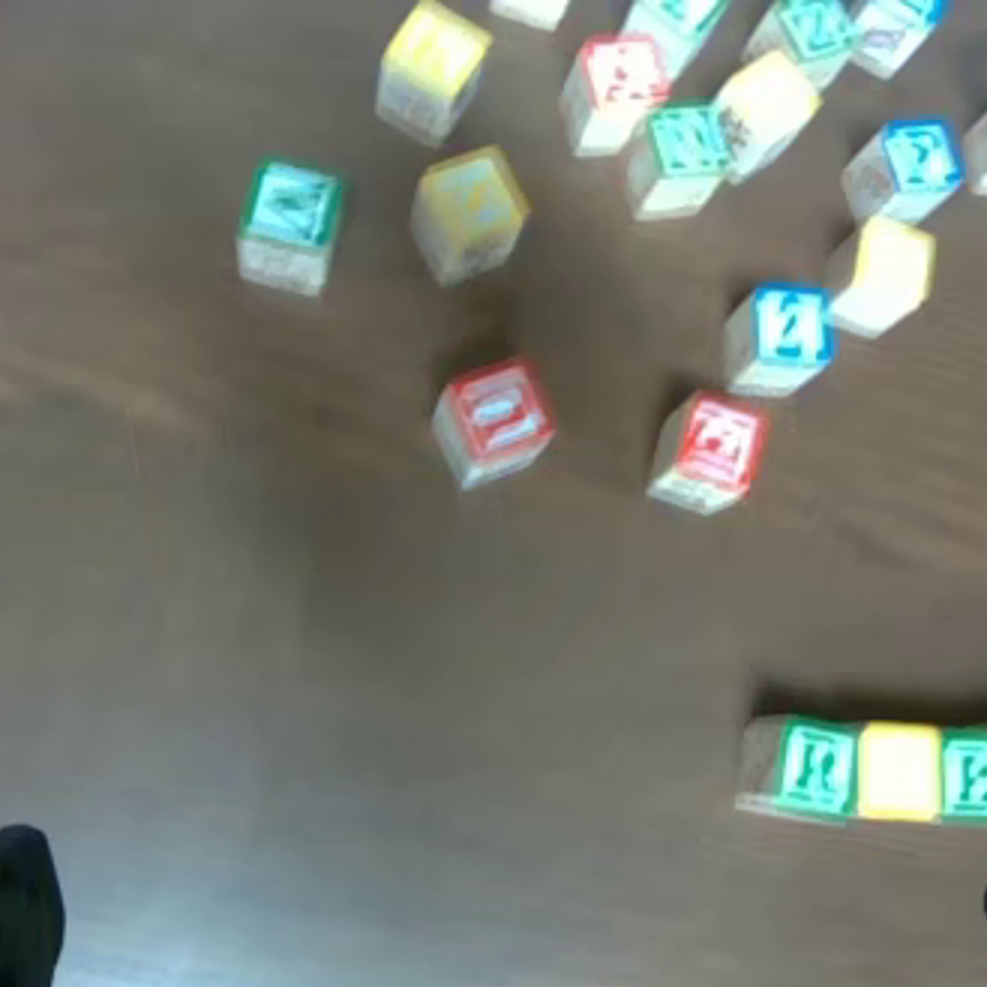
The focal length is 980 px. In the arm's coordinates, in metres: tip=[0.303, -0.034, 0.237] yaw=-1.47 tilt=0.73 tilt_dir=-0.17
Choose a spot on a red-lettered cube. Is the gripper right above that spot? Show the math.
Red-lettered cube: pixel (493, 424)
Where the gripper would land: (345, 809)
Offset right in the image ≈ 0.042 m
Offset up in the image ≈ 0.128 m
Image right, in the arm's axes = (cos(yaw), sin(yaw)) = (cos(-1.47), sin(-1.47)) = (0.101, -0.995)
Image up, in the arm's axes = (-sin(yaw), cos(yaw)) = (0.995, 0.101)
Move = offset right × image right + offset up × image up = 0.042 × (0.101, -0.995) + 0.128 × (0.995, 0.101) = (0.132, -0.029) m
Goal = tip + move = (0.303, -0.034) + (0.132, -0.029) = (0.435, -0.063) m
Distance to move = √(0.132² + (-0.029)²) = 0.135 m
Lined up (within 0.02 m)? 0.135 ≥ 0.02, so no
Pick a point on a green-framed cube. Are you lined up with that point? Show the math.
Green-framed cube: pixel (292, 208)
Where the gripper would land: (345, 809)
Offset right in the image ≈ -0.030 m
Offset up in the image ≈ 0.201 m
Image right, in the arm's axes = (cos(yaw), sin(yaw)) = (cos(-1.47), sin(-1.47)) = (0.101, -0.995)
Image up, in the arm's axes = (-sin(yaw), cos(yaw)) = (0.995, 0.101)
Move = offset right × image right + offset up × image up = -0.030 × (0.101, -0.995) + 0.201 × (0.995, 0.101) = (0.197, 0.050) m
Goal = tip + move = (0.303, -0.034) + (0.197, 0.050) = (0.500, 0.016) m
Distance to move = √(0.197² + 0.050²) = 0.203 m
Lined up (within 0.02 m)? 0.203 ≥ 0.02, so no
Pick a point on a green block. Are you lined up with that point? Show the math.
Green block: pixel (973, 748)
Where the gripper would land: (345, 809)
Offset right in the image ≈ 0.220 m
Offset up in the image ≈ 0.022 m
Image right, in the arm's axes = (cos(yaw), sin(yaw)) = (cos(-1.47), sin(-1.47)) = (0.101, -0.995)
Image up, in the arm's axes = (-sin(yaw), cos(yaw)) = (0.995, 0.101)
Move = offset right × image right + offset up × image up = 0.220 × (0.101, -0.995) + 0.022 × (0.995, 0.101) = (0.044, -0.217) m
Goal = tip + move = (0.303, -0.034) + (0.044, -0.217) = (0.347, -0.251) m
Distance to move = √(0.044² + (-0.217)²) = 0.221 m
Lined up (within 0.02 m)? 0.221 ≥ 0.02, so no
